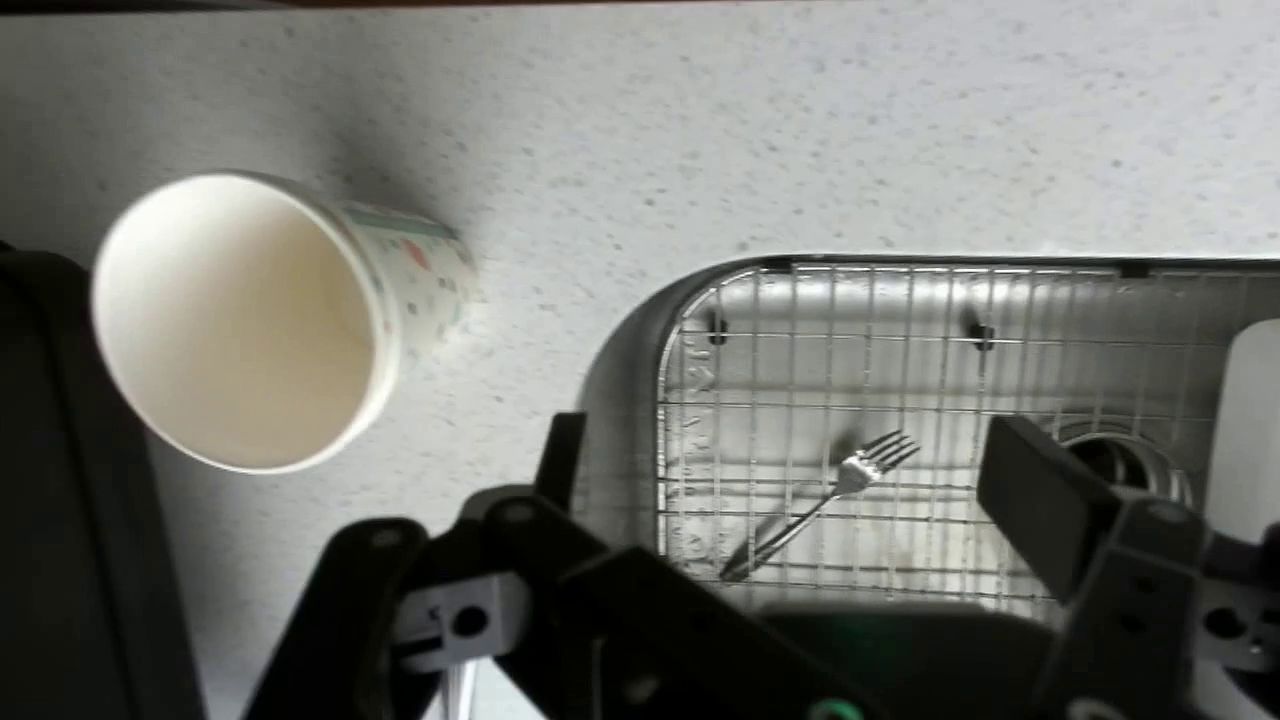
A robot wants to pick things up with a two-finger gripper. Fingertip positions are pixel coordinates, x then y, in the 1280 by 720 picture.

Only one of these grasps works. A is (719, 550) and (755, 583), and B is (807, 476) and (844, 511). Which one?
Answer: B

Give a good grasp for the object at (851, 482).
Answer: [[811, 476], [863, 501]]

